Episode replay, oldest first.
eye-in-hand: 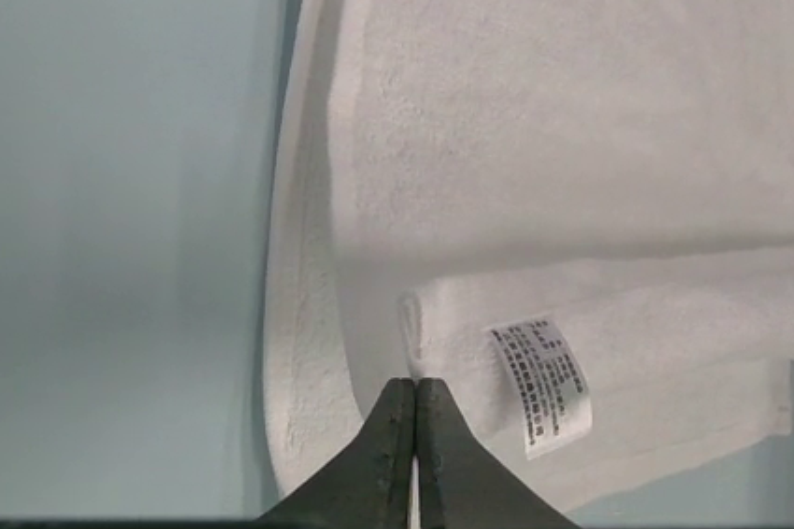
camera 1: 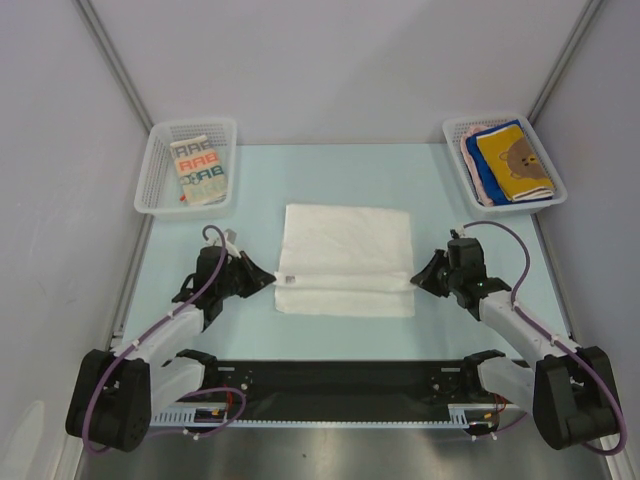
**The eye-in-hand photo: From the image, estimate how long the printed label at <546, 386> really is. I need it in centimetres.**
3.1

